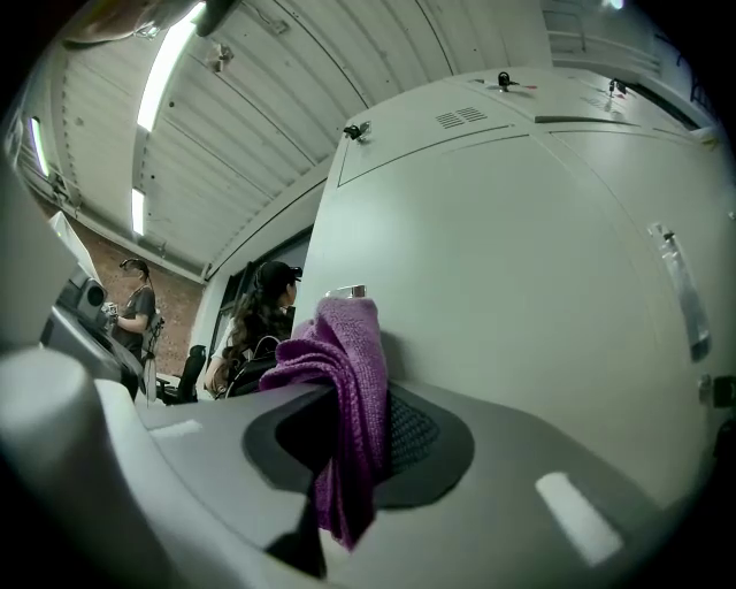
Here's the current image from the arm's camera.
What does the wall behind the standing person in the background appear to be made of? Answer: The wall appears to be made of brick.
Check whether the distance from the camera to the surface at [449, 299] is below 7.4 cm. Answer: No.
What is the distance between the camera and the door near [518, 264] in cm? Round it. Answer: 9
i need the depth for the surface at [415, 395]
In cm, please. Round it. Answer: 8
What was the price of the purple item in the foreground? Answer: The photo cannot show its price.
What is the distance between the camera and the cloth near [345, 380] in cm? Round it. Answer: 8
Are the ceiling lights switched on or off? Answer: The ceiling lights are switched on.
